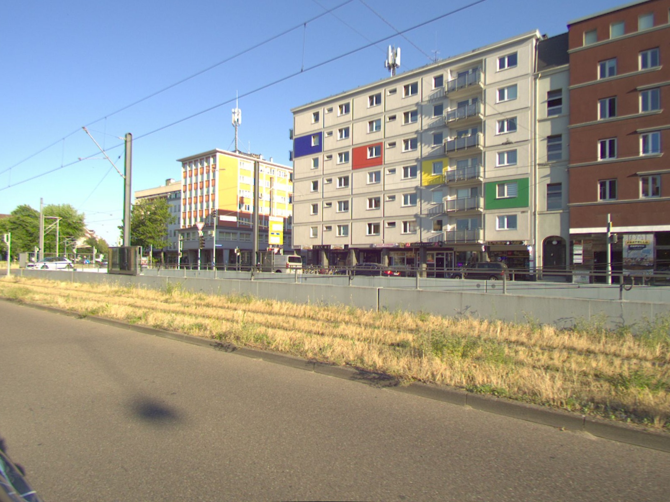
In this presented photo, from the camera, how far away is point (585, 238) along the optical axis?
1310 inches

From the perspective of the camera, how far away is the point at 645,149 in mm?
31166

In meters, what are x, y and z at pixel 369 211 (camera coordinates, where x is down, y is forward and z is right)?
(-4.22, 46.34, 3.80)

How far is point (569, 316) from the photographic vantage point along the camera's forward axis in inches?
311

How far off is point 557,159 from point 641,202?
6885 mm

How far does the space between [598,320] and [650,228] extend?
29793 millimetres

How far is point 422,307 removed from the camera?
31.9ft

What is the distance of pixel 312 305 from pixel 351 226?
36.5 metres

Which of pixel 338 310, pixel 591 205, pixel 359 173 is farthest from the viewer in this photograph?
pixel 359 173

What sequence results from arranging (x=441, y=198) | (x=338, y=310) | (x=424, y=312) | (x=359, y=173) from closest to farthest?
1. (x=424, y=312)
2. (x=338, y=310)
3. (x=441, y=198)
4. (x=359, y=173)

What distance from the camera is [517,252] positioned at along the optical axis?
38856 mm

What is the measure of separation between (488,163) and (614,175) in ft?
31.6

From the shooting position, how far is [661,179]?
3046 centimetres

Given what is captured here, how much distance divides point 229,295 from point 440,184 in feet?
103

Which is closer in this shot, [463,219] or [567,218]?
[567,218]

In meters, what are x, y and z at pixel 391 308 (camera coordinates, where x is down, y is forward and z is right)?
(1.36, 10.19, 1.36)

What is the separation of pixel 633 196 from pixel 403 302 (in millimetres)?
30072

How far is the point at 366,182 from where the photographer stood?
4669 centimetres

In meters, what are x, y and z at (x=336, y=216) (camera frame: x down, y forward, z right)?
(-3.99, 49.21, 0.22)

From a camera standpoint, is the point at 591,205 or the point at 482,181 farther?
the point at 482,181

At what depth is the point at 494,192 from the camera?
124 feet

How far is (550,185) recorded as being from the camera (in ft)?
116

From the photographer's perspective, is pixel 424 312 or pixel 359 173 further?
pixel 359 173
